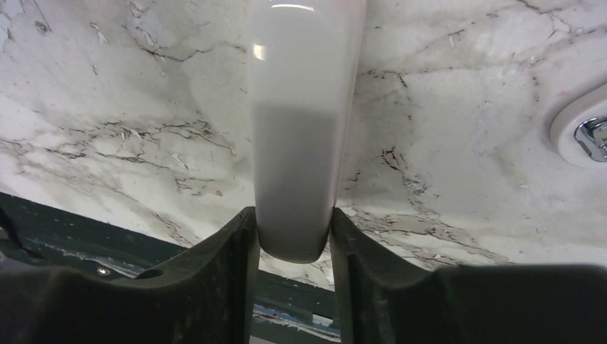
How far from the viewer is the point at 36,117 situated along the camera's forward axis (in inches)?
6.91

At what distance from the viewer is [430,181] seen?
5.44 inches

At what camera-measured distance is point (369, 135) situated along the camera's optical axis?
0.130 metres

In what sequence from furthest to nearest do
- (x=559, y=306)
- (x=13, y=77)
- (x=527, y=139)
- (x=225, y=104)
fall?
1. (x=13, y=77)
2. (x=225, y=104)
3. (x=527, y=139)
4. (x=559, y=306)

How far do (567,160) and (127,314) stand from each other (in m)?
0.137

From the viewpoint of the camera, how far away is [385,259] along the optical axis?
0.082 m

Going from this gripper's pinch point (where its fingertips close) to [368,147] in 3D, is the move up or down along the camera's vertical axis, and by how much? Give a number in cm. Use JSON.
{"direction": "up", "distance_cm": 3.0}

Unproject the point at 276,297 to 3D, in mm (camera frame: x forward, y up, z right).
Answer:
(246, -98, -23)

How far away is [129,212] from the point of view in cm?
21.8

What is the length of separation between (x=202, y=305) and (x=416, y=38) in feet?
0.329

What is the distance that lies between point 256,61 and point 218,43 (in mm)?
46

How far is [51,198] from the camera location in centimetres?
23.2

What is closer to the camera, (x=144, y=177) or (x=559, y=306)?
(x=559, y=306)

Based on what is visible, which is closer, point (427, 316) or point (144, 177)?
point (427, 316)

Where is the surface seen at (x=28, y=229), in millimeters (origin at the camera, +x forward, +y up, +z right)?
(278, -50, -250)

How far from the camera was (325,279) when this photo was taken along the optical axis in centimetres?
21.2

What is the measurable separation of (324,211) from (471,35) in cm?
7.5

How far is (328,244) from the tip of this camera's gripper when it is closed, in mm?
47

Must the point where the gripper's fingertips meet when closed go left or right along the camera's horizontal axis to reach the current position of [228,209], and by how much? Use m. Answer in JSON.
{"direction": "left", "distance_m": 0.041}

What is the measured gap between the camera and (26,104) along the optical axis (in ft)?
0.560

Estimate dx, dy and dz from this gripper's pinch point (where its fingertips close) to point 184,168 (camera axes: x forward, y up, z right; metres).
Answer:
(0.024, 0.022, -0.062)

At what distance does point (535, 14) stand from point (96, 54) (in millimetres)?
169

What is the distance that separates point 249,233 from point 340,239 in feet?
0.112

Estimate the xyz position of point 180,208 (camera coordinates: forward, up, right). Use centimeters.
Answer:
(19.9, -2.2, -8.0)

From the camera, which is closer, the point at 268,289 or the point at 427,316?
the point at 427,316

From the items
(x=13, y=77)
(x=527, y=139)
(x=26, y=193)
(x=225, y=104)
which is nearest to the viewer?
(x=527, y=139)

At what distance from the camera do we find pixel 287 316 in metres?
0.261
